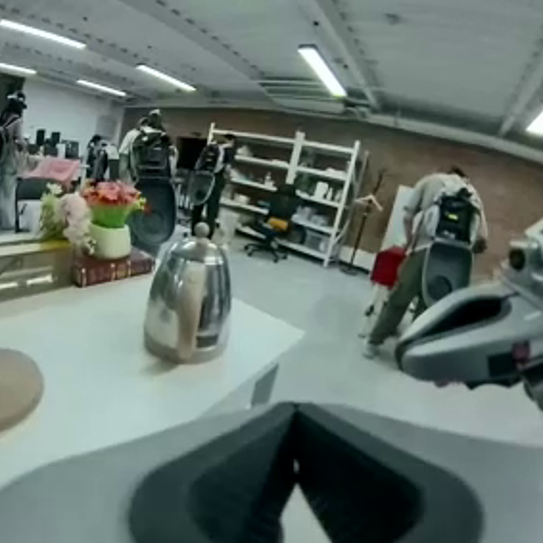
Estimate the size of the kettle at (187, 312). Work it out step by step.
Real span: about 20.6 cm
Opposite edges: (187, 236), (187, 363)
Span in the image = 363 - 236 = 127 px
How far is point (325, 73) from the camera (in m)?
3.050
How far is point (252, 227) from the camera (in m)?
4.553
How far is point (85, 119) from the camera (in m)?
5.046
